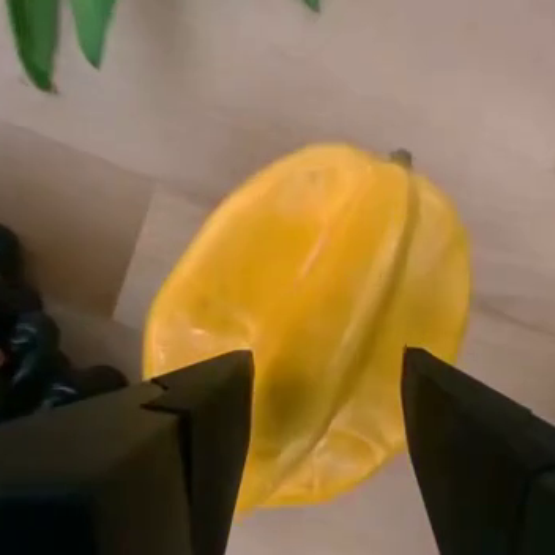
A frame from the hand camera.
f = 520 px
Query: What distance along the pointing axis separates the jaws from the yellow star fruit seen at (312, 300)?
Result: 7 mm.
